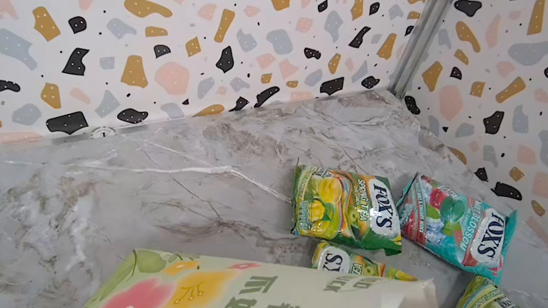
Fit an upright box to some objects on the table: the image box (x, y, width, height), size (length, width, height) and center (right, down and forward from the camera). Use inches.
- green candy packet: [292, 166, 109, 89]; [5.5, 4.1, 1.5]; [3.7, 3.0, 21.1] in

